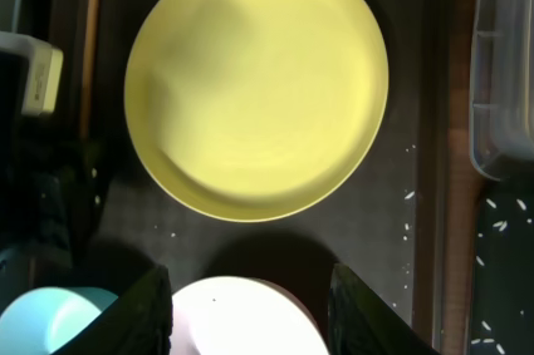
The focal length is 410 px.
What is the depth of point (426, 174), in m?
0.26
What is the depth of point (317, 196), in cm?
26.9
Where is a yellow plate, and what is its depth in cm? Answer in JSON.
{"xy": [258, 69], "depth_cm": 29.1}
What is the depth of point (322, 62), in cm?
27.7
